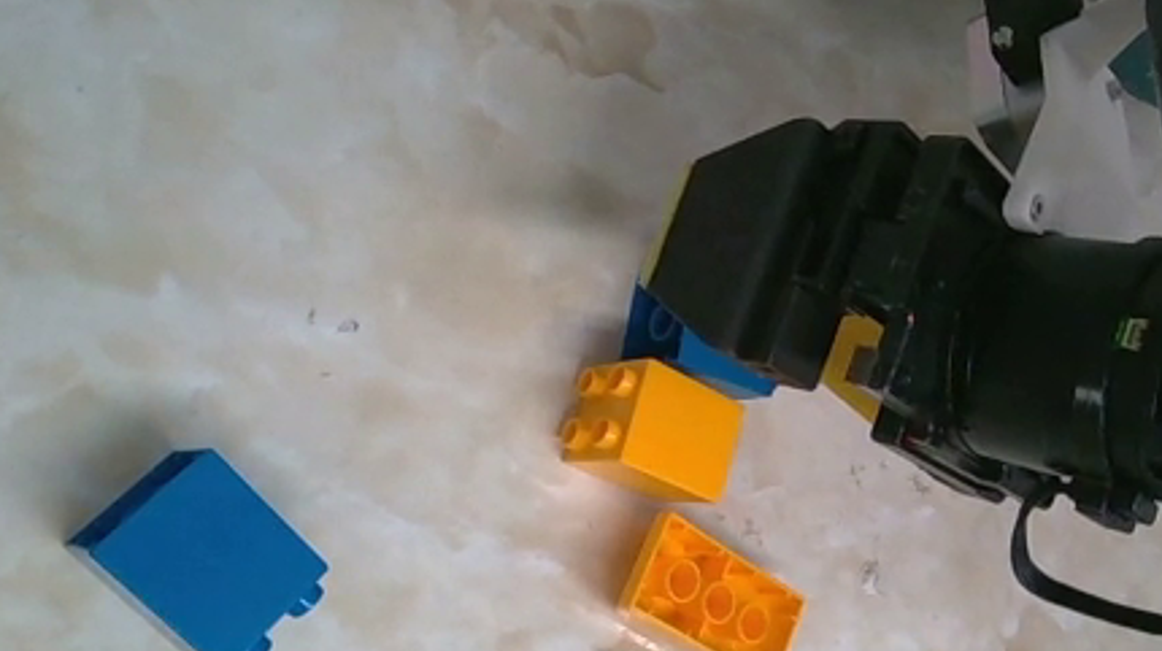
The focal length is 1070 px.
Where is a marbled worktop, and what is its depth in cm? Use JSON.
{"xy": [209, 155], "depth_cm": 26.0}
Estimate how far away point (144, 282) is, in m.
0.25
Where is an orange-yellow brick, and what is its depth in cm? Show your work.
Location: (649, 425)
Edge pixels: (576, 397), (734, 460)
Size in pixels = √((734 − 576)² + (460 − 397)²) = 170 px
Physical size ≈ 5.1 cm
Depth = focal length × physical size / size in pixels = 1070 × 5.1 / 170 = 32.1 cm
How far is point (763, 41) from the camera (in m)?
0.38
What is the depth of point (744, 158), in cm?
25.9
